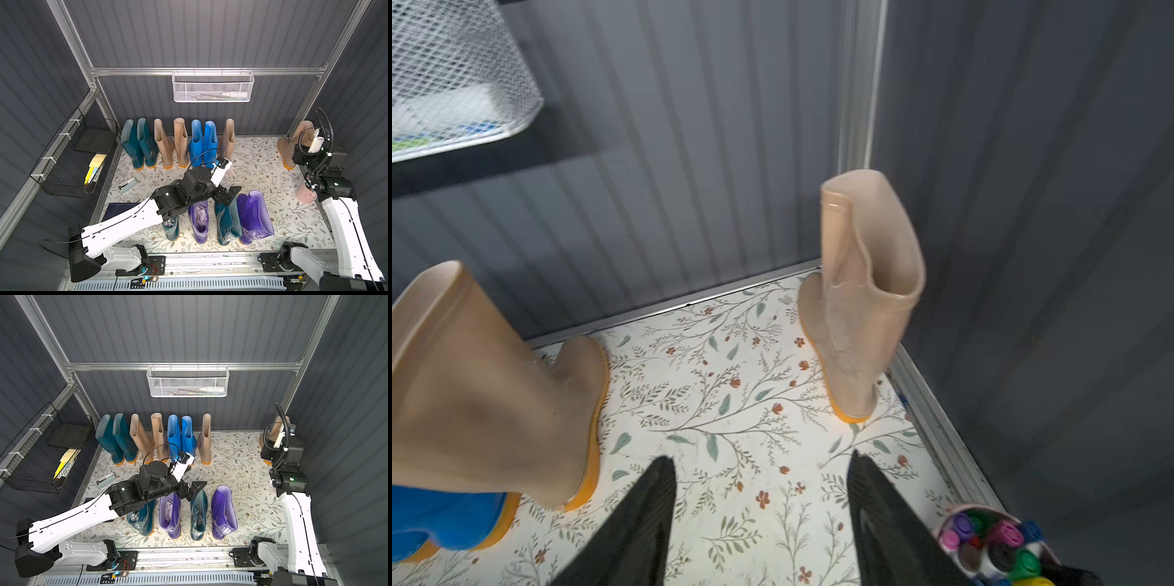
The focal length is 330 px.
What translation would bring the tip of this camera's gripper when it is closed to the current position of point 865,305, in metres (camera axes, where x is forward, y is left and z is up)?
(0.172, -0.070, 0.041)

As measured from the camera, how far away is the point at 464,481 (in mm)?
259

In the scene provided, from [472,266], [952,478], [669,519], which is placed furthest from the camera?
[472,266]

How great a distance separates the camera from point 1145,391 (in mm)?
232

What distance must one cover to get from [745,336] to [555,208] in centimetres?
33.5

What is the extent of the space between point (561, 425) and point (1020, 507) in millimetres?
532

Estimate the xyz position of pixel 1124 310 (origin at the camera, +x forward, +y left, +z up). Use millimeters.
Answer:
(230, -224, -11)

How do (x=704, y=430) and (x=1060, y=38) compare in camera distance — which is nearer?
(x=1060, y=38)

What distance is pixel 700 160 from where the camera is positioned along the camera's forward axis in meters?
0.474

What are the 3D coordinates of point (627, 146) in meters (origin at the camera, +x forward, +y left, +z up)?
(0.433, 0.212, 0.186)

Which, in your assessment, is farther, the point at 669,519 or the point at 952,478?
the point at 952,478

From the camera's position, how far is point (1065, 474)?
31.0cm

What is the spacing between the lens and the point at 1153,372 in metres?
0.224

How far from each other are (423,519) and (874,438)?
0.479 meters

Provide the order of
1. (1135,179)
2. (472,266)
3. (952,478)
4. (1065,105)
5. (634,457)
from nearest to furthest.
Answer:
(1135,179) < (1065,105) < (952,478) < (634,457) < (472,266)

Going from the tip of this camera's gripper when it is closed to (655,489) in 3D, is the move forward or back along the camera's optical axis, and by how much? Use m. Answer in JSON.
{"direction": "back", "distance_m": 0.017}

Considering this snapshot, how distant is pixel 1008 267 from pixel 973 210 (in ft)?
0.201

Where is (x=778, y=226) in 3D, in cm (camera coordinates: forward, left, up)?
(59.5, 1.1, 11.3)

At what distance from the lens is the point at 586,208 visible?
0.471 m

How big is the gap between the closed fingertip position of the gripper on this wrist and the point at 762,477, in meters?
0.357

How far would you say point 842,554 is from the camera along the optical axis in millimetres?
360

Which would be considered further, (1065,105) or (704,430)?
(704,430)

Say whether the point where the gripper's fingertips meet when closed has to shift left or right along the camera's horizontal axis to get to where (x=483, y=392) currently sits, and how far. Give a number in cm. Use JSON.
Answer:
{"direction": "left", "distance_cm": 27.0}

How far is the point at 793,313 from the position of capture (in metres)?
0.577

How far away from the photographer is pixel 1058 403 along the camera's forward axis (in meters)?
0.298

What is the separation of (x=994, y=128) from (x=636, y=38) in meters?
0.381

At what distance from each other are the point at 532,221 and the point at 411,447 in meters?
0.329
